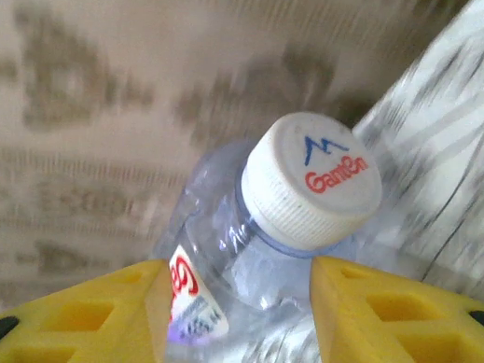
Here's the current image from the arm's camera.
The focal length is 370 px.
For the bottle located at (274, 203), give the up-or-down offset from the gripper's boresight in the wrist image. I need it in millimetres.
About 23 mm up.

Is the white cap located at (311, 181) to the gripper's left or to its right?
Looks like right.

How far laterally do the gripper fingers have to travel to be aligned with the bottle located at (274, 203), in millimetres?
Estimate: 7 mm to the right.

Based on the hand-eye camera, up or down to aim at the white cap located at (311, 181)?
Go up.

